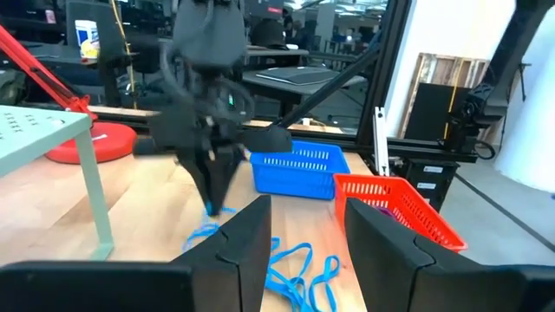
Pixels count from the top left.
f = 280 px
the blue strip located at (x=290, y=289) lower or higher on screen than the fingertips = lower
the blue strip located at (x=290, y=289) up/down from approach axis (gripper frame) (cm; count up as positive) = -16.6
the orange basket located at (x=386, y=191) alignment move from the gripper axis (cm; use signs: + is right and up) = [15.0, -13.7]
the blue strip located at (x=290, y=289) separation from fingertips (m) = 0.208
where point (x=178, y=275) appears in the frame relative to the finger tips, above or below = below
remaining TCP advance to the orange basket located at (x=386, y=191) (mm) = 286
